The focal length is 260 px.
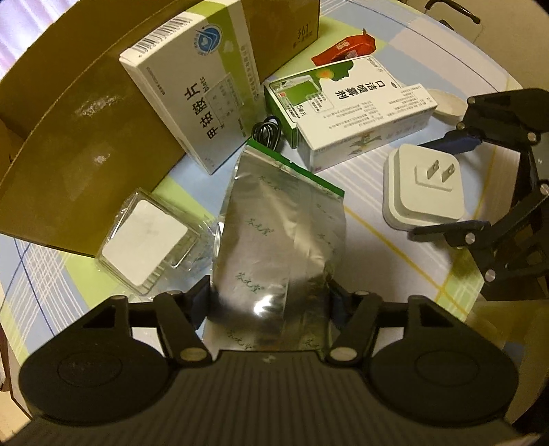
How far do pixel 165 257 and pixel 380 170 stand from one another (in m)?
0.17

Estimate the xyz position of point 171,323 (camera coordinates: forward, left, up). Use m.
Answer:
(0.075, 0.032, -0.034)

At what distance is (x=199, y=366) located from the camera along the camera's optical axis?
56 mm

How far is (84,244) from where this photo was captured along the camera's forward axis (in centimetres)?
15.8

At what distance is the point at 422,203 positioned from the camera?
0.449 ft

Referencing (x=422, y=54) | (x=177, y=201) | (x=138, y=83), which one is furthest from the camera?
(x=422, y=54)

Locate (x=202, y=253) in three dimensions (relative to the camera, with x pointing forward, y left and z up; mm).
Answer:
(177, 47, -24)

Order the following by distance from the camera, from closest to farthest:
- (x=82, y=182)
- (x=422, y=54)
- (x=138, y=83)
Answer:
(x=138, y=83), (x=82, y=182), (x=422, y=54)

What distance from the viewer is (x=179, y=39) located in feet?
0.30

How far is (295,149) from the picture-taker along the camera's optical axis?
189 mm

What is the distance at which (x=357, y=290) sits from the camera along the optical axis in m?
0.16

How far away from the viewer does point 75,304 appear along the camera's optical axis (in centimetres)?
17.6

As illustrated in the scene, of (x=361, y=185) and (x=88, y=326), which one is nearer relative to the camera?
(x=88, y=326)

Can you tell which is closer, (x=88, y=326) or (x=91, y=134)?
(x=88, y=326)

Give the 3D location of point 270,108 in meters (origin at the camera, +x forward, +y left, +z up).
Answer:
(0.185, -0.001, 0.086)

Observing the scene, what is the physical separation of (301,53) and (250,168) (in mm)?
174

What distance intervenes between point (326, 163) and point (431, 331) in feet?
0.45

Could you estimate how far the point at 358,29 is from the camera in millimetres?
231

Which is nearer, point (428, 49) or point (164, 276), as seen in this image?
point (164, 276)

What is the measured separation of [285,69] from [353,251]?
180mm

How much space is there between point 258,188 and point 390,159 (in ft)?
0.33

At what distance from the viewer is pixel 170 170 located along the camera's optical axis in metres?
0.20

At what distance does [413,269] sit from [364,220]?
5.1cm
